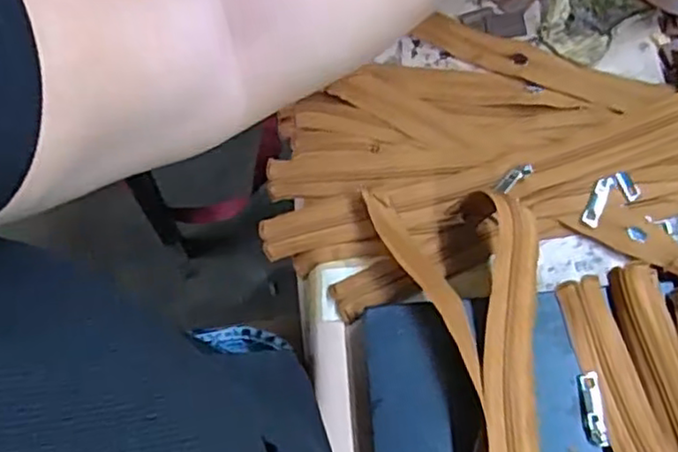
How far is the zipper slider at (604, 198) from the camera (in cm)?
45.4
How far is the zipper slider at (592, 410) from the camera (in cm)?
38.7
